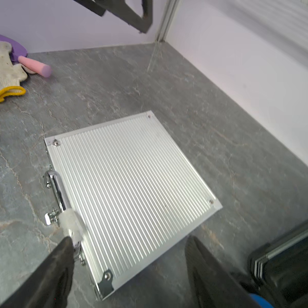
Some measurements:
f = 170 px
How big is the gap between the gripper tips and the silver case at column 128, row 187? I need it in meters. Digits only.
0.217
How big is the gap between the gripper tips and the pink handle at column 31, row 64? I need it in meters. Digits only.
0.439
